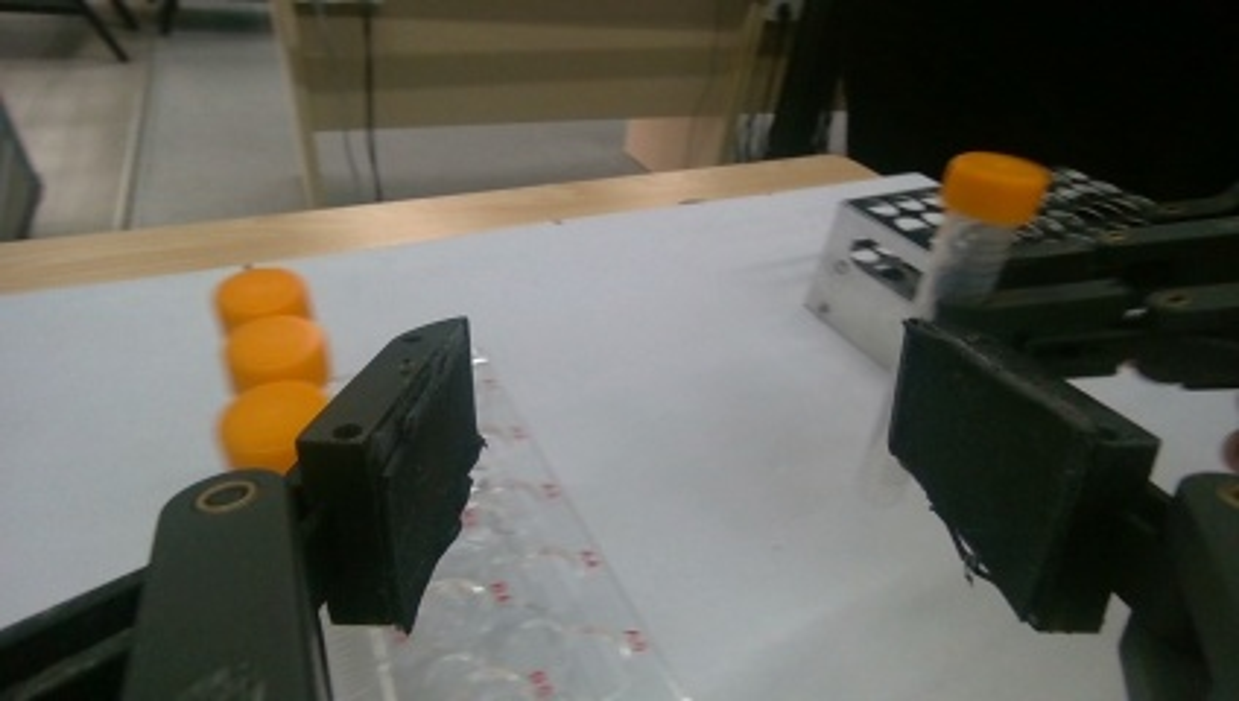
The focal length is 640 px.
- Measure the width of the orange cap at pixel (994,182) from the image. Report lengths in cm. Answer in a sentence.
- The width across the orange cap at pixel (994,182) works out to 2.2 cm.
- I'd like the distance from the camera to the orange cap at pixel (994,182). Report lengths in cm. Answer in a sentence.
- The range from the camera to the orange cap at pixel (994,182) is 14.7 cm.
